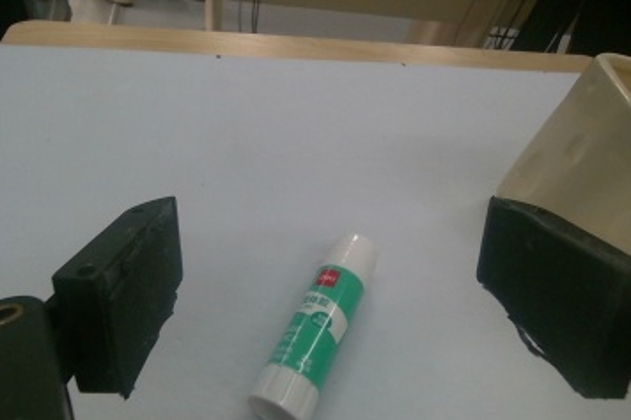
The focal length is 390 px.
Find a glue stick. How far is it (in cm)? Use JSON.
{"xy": [318, 323], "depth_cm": 16.4}
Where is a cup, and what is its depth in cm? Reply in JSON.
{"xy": [599, 144], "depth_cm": 18.0}
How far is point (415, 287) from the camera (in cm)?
21.6
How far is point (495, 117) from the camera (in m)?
0.37
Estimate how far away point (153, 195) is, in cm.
23.1
